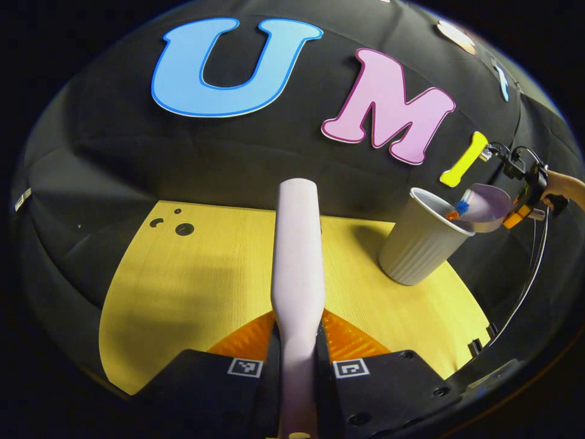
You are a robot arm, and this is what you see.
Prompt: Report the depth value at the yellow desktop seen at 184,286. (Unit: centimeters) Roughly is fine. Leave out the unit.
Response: 33

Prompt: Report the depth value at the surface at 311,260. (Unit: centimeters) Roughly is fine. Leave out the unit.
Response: 12

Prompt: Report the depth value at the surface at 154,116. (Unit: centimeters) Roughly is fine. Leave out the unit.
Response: 29

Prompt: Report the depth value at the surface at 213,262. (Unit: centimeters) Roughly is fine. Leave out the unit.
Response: 40

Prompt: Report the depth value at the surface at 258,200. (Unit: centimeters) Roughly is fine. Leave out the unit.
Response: 55

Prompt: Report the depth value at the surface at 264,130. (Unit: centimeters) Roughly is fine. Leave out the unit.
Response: 39

